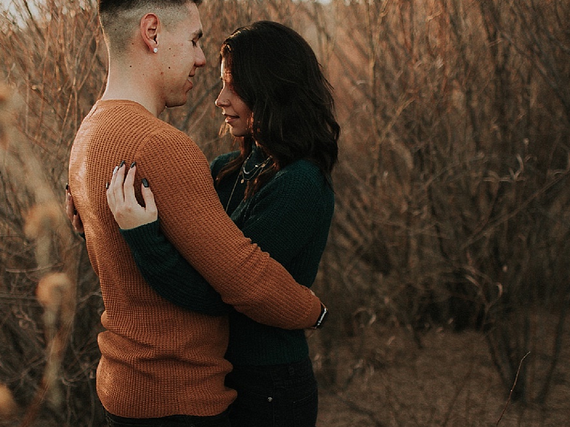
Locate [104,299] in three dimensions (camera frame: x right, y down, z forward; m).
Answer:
(-0.41, 0.19, 1.46)

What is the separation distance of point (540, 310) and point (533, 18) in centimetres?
243

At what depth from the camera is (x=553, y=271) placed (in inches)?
177

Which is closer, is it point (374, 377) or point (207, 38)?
point (207, 38)

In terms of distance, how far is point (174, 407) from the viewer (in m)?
1.41

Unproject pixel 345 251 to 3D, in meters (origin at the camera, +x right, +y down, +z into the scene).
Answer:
(0.39, 0.25, 4.34)

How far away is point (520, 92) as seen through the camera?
390cm

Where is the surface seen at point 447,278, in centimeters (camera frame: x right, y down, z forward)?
(111, 45, 458)

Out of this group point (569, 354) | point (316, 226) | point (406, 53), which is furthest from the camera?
point (569, 354)

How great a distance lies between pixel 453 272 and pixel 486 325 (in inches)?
20.5

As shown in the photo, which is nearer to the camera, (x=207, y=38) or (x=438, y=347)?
(x=207, y=38)

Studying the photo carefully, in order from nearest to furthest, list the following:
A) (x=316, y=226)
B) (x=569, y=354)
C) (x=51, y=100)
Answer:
(x=316, y=226)
(x=51, y=100)
(x=569, y=354)

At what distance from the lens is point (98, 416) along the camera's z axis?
3.12 m

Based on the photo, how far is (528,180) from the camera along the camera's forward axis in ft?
13.1

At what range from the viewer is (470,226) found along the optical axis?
404 centimetres

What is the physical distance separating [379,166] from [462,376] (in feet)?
4.96

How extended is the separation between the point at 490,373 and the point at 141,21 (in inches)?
145

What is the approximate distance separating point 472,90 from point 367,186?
0.85 metres

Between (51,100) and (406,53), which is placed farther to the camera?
(406,53)

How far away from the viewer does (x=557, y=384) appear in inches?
168

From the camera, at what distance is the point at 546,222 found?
13.4 feet

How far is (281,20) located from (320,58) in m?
0.50

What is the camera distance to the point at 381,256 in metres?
4.51
